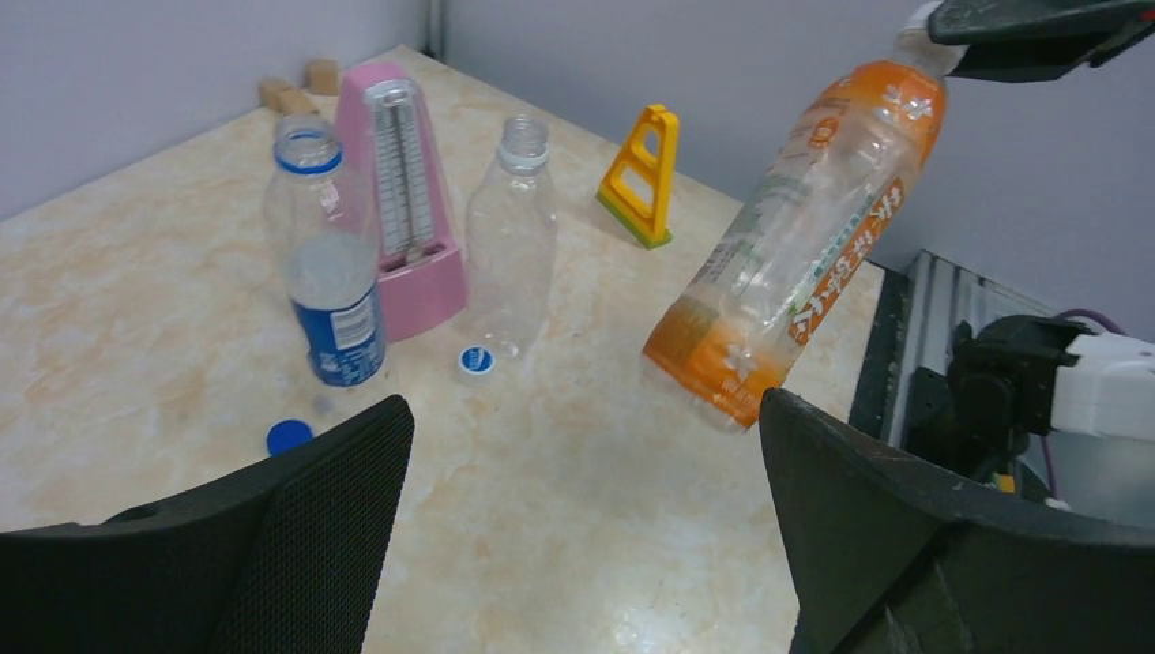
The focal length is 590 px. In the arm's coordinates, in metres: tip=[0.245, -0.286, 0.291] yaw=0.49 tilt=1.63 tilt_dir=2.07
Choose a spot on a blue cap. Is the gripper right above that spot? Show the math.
Blue cap: pixel (282, 432)
Going straight down, the gripper lands: below the picture
Error right in the picture: about -0.171 m
Error up in the picture: about 0.138 m
Picture right, in the arm's axes = (cos(yaw), sin(yaw)) = (cos(0.49), sin(0.49)) = (0.882, 0.471)
Picture up, in the arm's axes = (-sin(yaw), cos(yaw)) = (-0.471, 0.882)
Move = error right * picture right + error up * picture up = -0.171 * (0.882, 0.471) + 0.138 * (-0.471, 0.882) = (-0.216, 0.041) m
Goal = tip + move = (0.245, -0.286) + (-0.216, 0.041) = (0.029, -0.245) m
Distance to move = sqrt((-0.216)^2 + 0.041^2) = 0.220 m
Lined up (within 0.02 m)? 0.220 >= 0.02, so no
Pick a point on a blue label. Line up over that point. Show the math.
Blue label: pixel (346, 330)
Going straight down, the gripper lands: below the picture
Error right in the picture: about -0.117 m
Error up in the picture: about 0.144 m
Picture right, in the arm's axes = (cos(yaw), sin(yaw)) = (cos(0.49), sin(0.49)) = (0.882, 0.471)
Picture up, in the arm's axes = (-sin(yaw), cos(yaw)) = (-0.471, 0.882)
Move = error right * picture right + error up * picture up = -0.117 * (0.882, 0.471) + 0.144 * (-0.471, 0.882) = (-0.171, 0.072) m
Goal = tip + move = (0.245, -0.286) + (-0.171, 0.072) = (0.074, -0.214) m
Distance to move = sqrt((-0.171)^2 + 0.072^2) = 0.186 m
Lined up already (within 0.02 m)? 0.186 >= 0.02, so no
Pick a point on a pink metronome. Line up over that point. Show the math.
Pink metronome: pixel (383, 112)
Going straight down, the gripper lands: below the picture
Error right in the picture: about -0.121 m
Error up in the picture: about 0.274 m
Picture right, in the arm's axes = (cos(yaw), sin(yaw)) = (cos(0.49), sin(0.49)) = (0.882, 0.471)
Picture up, in the arm's axes = (-sin(yaw), cos(yaw)) = (-0.471, 0.882)
Move = error right * picture right + error up * picture up = -0.121 * (0.882, 0.471) + 0.274 * (-0.471, 0.882) = (-0.236, 0.185) m
Goal = tip + move = (0.245, -0.286) + (-0.236, 0.185) = (0.009, -0.101) m
Distance to move = sqrt((-0.236)^2 + 0.185^2) = 0.300 m
Lined up already (within 0.02 m)? 0.300 >= 0.02, so no
